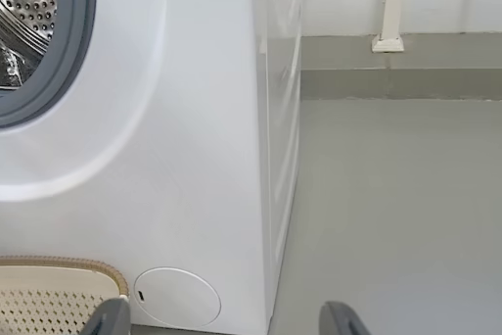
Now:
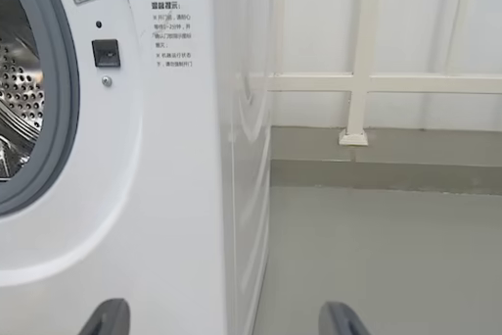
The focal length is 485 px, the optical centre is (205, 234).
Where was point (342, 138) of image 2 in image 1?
[376, 45]
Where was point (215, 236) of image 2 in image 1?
[249, 132]
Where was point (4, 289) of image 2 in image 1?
[29, 204]
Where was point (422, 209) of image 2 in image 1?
[462, 118]
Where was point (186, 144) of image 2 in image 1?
[215, 25]
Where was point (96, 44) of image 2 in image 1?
out of view
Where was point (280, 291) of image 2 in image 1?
[312, 207]
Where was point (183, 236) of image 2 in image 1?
[214, 134]
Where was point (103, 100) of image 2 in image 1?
out of view
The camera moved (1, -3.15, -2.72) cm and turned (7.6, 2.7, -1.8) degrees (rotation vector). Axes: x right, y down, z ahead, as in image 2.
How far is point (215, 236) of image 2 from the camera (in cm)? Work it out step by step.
Match in image 1: (249, 132)
Lens distortion: small
Without the rotation = (249, 132) rotated by (-7.6, -2.7, 1.8) degrees = (228, 199)
Shift in y = 199 - 236 = -37 px
Pixels from centre = 199 - 234 = -35 px
Depth = (focal length · move down - pixels from centre · move ahead) / shift = (485 · (-3.15) - (-35) · (-2.72)) / (-37) = (-1527.75 - 95.2) / (-37) = -1622.95 / (-37) = 43.9 cm
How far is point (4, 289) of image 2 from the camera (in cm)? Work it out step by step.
Match in image 1: (29, 204)
Lens distortion: small
Without the rotation = (29, 204) rotated by (-7.6, -2.7, 1.8) degrees = (3, 262)
Shift in y = 262 - 289 = -27 px
Pixels from centre = 262 - 234 = 28 px
Depth = (focal length · move down - pixels from centre · move ahead) / shift = (485 · (-3.15) - 28 · (-2.72)) / (-27) = (-1527.75 - (-76.16)) / (-27) = -1451.59 / (-27) = 53.8 cm
